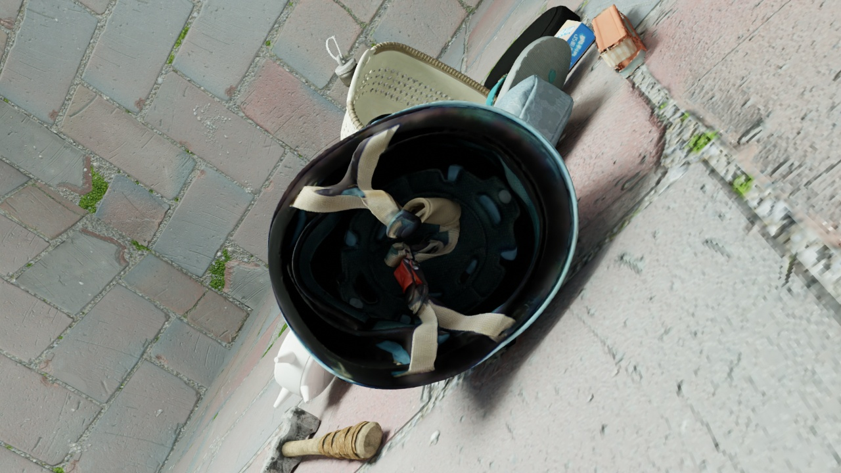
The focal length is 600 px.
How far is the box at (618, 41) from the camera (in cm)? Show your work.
Endpoints: (598, 14), (634, 70)
Physical span ~ 7.9 cm
Span in the image = sqrt((634 - 598)**2 + (70 - 14)**2) = 67 px
Distance = focal length * physical span / span in the image = 600 * 7.9 / 67 = 70.7 cm
